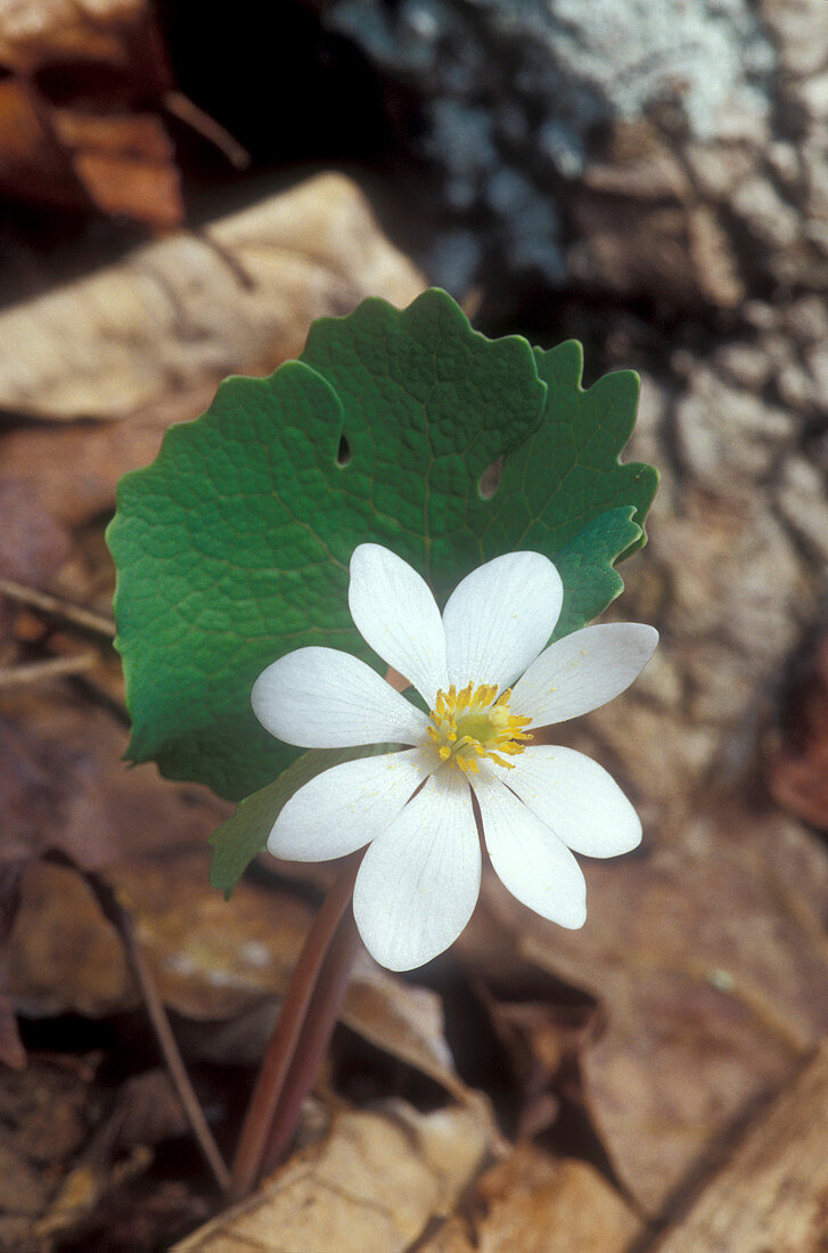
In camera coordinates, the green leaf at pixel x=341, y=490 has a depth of 0.14 meters.
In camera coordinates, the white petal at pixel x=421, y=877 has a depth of 0.12 meters.
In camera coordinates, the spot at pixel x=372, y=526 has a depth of 0.14 meters.
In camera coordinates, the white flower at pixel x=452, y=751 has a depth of 0.12 meters.
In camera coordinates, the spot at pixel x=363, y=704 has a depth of 0.12 meters.
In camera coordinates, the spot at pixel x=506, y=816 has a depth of 0.12 meters.
